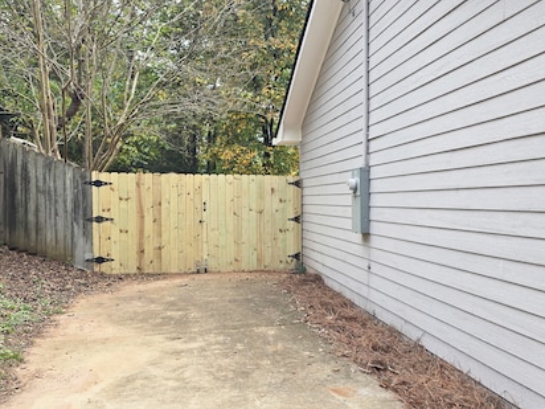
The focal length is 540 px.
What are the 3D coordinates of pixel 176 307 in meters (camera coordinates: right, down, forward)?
(-1.06, 1.15, 6.11)

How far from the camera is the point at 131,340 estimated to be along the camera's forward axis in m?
4.72

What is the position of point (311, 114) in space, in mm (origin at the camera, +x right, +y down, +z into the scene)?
(623, -1406, 8486)

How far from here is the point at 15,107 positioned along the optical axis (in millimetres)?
11247

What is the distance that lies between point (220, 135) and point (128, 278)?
6.96m

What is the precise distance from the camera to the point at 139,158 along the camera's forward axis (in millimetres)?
15080

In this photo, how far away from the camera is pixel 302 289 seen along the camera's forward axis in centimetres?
716

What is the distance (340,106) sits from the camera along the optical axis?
22.1ft

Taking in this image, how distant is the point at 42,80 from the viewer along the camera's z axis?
27.2 feet

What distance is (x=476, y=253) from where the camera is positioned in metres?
3.34

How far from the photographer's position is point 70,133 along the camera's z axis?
10.8 m

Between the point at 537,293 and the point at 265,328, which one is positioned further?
the point at 265,328

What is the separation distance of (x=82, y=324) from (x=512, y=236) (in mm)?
4085

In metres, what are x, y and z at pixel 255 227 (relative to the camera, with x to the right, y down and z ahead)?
(-0.26, 0.38, 9.05)

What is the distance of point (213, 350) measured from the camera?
4382 millimetres

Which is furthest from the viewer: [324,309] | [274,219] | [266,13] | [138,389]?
[266,13]

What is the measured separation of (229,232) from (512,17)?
644 centimetres

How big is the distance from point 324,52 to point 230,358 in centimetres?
480

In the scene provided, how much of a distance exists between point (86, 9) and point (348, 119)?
14.3ft

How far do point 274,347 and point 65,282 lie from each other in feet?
12.8

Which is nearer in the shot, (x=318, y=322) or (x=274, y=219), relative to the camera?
(x=318, y=322)

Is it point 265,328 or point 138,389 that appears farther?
point 265,328

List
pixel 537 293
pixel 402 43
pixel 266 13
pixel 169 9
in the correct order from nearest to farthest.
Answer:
pixel 537 293
pixel 402 43
pixel 169 9
pixel 266 13
